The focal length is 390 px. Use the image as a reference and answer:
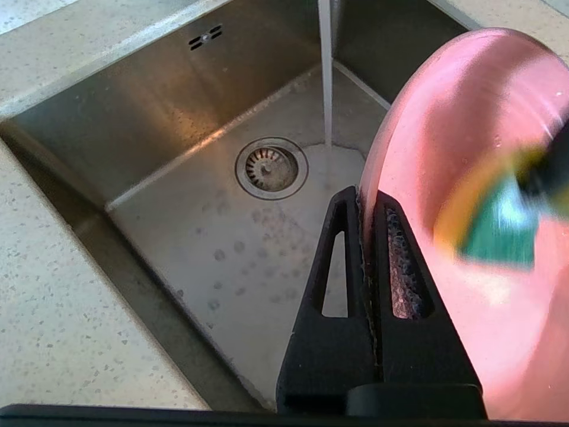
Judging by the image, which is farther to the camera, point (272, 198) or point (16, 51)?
point (272, 198)

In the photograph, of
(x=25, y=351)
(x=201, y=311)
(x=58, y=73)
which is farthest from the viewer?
(x=201, y=311)

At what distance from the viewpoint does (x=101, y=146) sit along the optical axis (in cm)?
50.6

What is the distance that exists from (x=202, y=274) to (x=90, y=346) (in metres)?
0.24

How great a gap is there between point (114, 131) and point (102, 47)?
107mm

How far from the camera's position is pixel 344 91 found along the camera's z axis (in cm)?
67.3

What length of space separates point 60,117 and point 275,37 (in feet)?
1.00

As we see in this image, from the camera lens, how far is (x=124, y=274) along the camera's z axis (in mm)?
421

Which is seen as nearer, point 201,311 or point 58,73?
point 58,73

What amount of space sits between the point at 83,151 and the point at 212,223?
185 millimetres

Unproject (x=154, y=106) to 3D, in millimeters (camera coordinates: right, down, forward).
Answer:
(-166, -138, 516)

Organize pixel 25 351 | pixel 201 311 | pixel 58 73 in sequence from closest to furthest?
pixel 25 351 → pixel 58 73 → pixel 201 311

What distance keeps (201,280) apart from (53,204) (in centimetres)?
22.0

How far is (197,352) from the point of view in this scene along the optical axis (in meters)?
0.43

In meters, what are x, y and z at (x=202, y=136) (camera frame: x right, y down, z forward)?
(-0.126, -0.120, 0.618)

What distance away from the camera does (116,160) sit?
538 millimetres

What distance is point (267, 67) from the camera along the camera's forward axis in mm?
608

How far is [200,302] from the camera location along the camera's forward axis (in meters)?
0.53

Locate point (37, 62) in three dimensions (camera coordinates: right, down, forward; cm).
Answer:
(-25.3, -15.5, 42.2)

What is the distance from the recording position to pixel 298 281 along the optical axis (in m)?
0.54

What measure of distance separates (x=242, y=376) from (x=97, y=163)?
1.082 feet

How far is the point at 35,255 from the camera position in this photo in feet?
1.11

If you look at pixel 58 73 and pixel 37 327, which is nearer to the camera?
pixel 37 327
